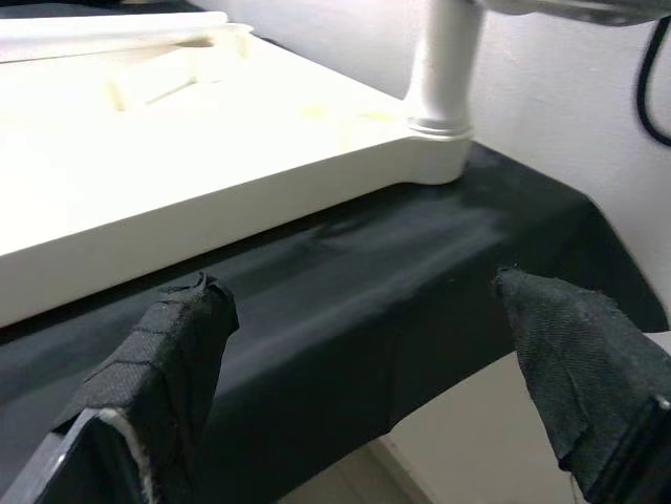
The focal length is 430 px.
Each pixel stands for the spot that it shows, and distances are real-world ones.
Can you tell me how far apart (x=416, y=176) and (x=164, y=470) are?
26.8cm

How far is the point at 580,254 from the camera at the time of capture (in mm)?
327

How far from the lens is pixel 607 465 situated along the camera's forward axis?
65 millimetres

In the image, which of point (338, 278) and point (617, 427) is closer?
point (617, 427)

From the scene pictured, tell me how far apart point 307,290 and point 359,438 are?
0.317ft

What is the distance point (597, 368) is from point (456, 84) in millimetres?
255

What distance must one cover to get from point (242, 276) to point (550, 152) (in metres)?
0.301

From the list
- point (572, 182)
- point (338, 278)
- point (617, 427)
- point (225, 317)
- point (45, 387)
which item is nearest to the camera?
point (617, 427)

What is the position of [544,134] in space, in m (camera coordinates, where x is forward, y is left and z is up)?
(0.374, -0.184, 0.103)

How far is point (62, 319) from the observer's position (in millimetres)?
196

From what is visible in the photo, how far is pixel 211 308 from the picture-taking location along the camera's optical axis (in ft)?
0.290

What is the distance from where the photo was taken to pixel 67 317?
197 mm

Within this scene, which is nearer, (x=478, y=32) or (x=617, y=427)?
(x=617, y=427)

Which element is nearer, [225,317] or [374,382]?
[225,317]

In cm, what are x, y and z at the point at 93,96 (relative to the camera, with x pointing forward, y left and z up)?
(36.9, 21.3, 13.6)

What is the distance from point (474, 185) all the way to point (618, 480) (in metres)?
0.268

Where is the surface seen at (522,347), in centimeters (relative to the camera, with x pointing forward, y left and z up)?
(9.1, -4.0, -2.1)

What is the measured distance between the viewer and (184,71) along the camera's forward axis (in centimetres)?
42.8

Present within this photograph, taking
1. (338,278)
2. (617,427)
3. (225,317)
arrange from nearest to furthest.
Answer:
(617,427) → (225,317) → (338,278)

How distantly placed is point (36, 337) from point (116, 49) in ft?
1.048

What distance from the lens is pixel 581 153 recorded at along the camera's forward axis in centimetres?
35.4

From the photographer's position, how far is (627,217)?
0.339 meters

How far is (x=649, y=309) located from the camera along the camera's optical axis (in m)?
0.334
